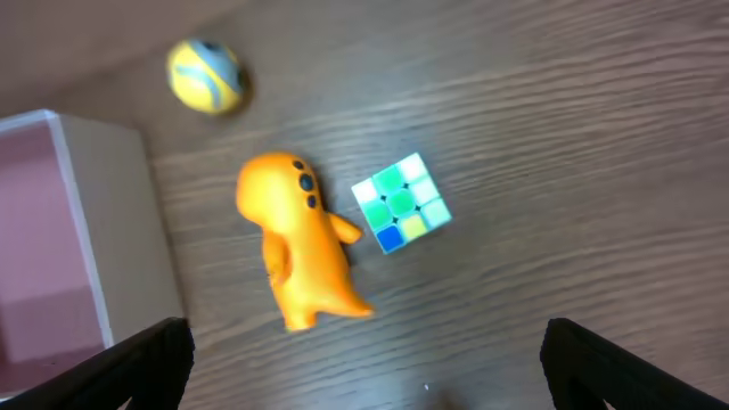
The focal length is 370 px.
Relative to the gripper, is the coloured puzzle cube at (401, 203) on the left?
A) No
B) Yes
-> A
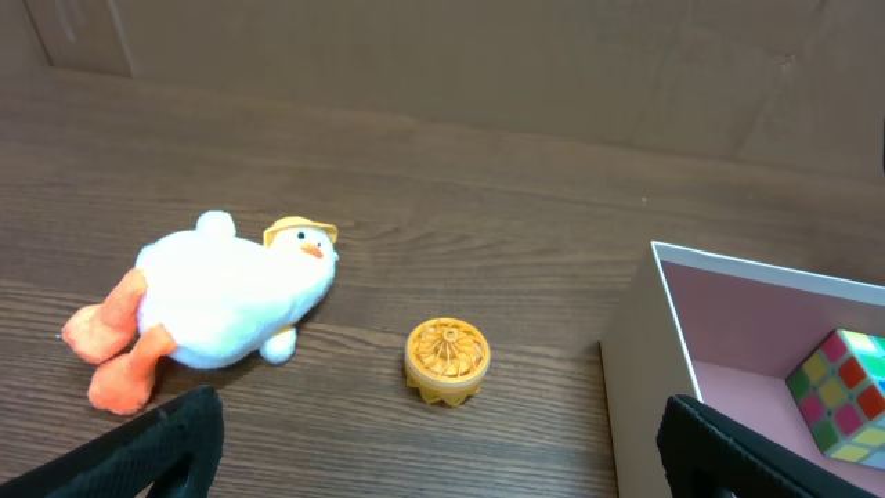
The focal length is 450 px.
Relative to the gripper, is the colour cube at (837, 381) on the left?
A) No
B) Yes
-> A
